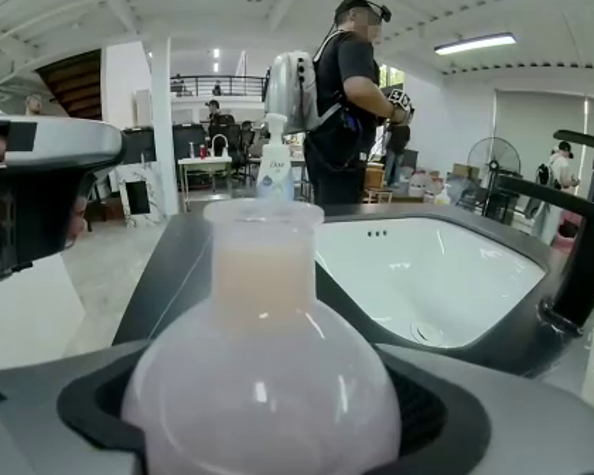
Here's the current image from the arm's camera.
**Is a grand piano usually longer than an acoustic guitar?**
Yes, a grand piano is usually longer than an acoustic guitar.

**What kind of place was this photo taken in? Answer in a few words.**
A large indoor workspace

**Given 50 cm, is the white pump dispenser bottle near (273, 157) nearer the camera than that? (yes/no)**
yes

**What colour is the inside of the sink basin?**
The inside of the sink basin is white.

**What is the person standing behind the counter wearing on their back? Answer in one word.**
Backpack

